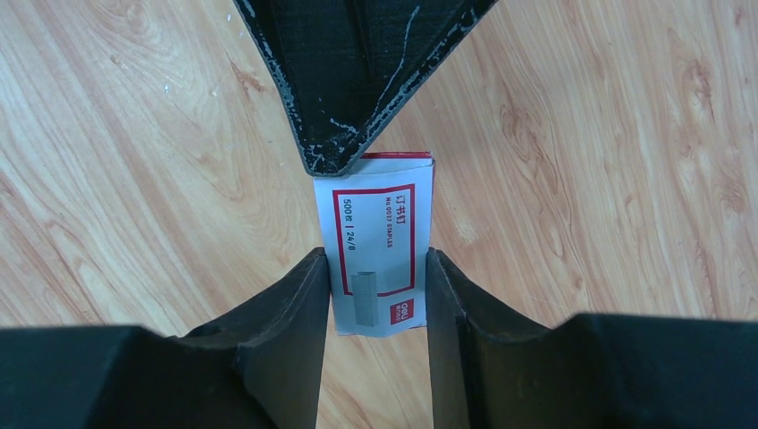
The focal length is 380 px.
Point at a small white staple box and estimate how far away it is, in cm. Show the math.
Pixel: (372, 201)
Endpoints: (324, 244), (429, 244)
Size in the image = 429 - 324 = 105 px
True size ~ 3.7 cm
Depth = focal length * true size / size in the image = 380 * 3.7 / 105 = 13.4 cm
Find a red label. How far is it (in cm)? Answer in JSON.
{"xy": [401, 310], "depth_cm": 14.6}
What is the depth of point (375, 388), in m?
0.272
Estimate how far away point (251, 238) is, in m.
0.236
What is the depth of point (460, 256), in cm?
28.2
